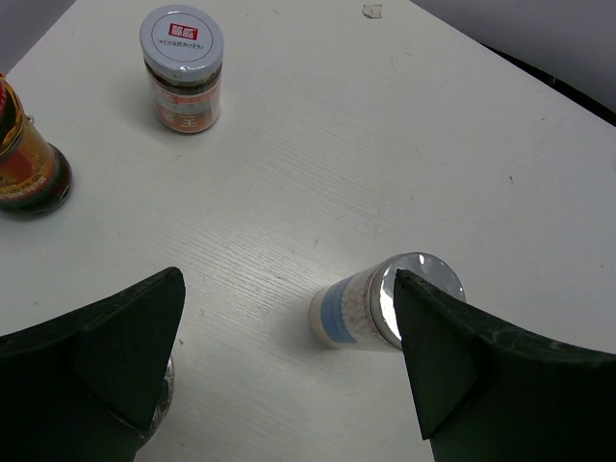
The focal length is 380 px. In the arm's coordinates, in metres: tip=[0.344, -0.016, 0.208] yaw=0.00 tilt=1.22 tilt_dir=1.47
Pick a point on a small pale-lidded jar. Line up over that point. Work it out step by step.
Small pale-lidded jar: pixel (180, 38)
Where the gripper would land: (232, 321)
Offset right in the image: about -0.063 m
Offset up in the image: about 0.197 m
Image right, in the arm's axes = (cos(yaw), sin(yaw)) = (cos(0.00), sin(0.00)) = (1.000, 0.000)
Image up, in the arm's axes = (-sin(yaw), cos(yaw)) = (0.000, 1.000)
Move = offset right * image right + offset up * image up = -0.063 * (1.000, 0.000) + 0.197 * (0.000, 1.000) = (-0.063, 0.197) m
Goal = tip + move = (0.344, -0.016) + (-0.063, 0.197) = (0.281, 0.181) m
Distance to move = sqrt((-0.063)^2 + 0.197^2) = 0.207 m
Already lined up (within 0.02 m)? 0.207 >= 0.02, so no
